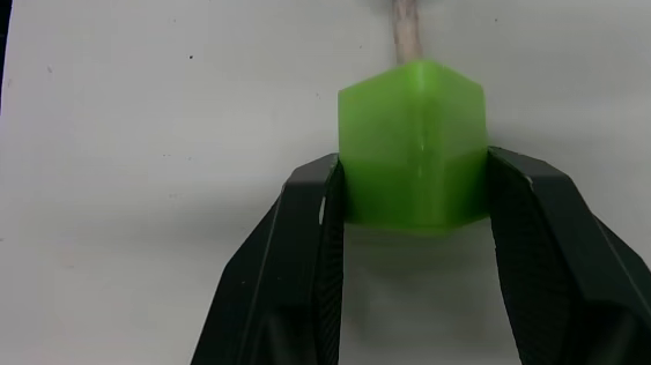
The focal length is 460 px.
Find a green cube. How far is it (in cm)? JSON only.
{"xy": [412, 121], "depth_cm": 7.8}
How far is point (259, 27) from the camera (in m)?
0.11
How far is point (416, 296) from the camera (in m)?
0.09
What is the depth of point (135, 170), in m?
0.10
